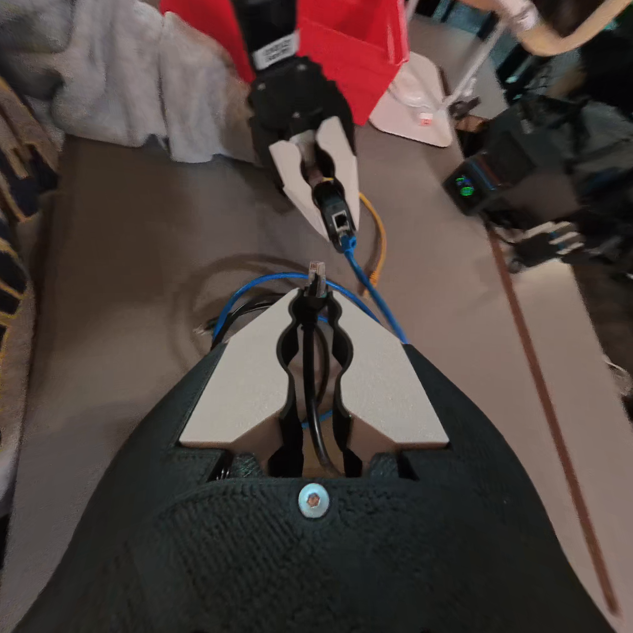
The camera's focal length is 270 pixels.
The switch seen at 337,214 and the spot at pixel 589,164 differ in depth, and the closer of them is the switch seen at 337,214.
The z-distance from the camera to the red bin seen at 349,51 is 32.2 cm.
The camera's distance to the spot at pixel 218,86 comes out to 27.9 cm.
The distance between the lens and the spot at pixel 123,261 is 26.9 cm.
The camera depth at the spot at pixel 377,345 is 9.5 cm.
Relative to the camera, the spot at pixel 578,176 sits at a depth of 186.1 cm.
